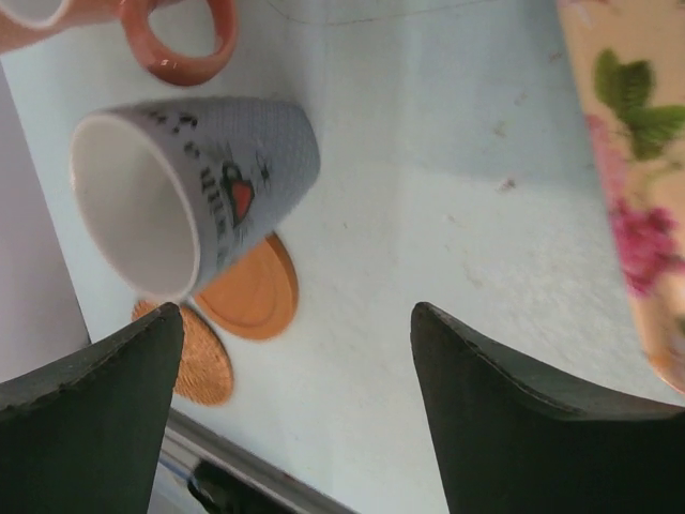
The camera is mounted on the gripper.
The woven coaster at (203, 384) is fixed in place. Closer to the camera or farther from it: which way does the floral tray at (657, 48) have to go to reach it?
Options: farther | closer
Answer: farther
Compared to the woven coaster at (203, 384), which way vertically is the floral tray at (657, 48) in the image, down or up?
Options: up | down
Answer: up
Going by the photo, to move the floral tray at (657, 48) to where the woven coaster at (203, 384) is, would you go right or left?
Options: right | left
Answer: left
